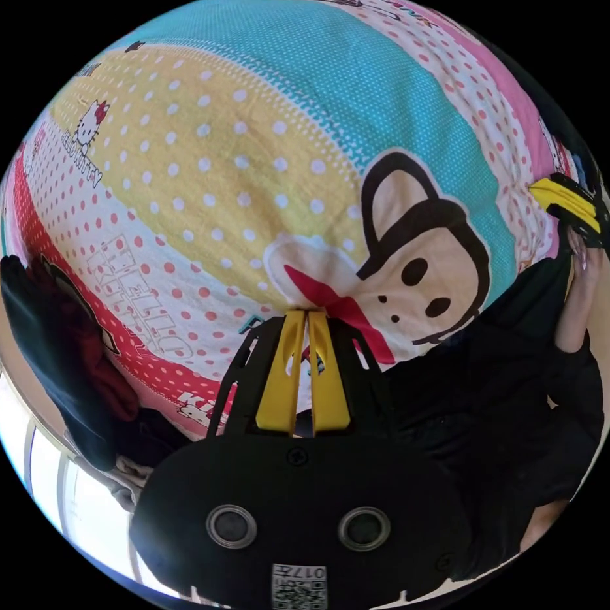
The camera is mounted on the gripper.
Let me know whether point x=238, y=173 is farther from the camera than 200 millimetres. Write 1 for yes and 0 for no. 0
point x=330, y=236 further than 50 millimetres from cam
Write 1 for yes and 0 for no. 1
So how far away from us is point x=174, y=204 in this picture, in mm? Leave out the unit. 78
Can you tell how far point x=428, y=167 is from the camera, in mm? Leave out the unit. 72
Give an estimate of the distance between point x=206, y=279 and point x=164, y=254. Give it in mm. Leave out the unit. 33
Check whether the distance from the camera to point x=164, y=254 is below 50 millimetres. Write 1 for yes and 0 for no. 0
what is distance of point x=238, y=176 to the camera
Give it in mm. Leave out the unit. 75
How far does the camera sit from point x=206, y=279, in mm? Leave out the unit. 102
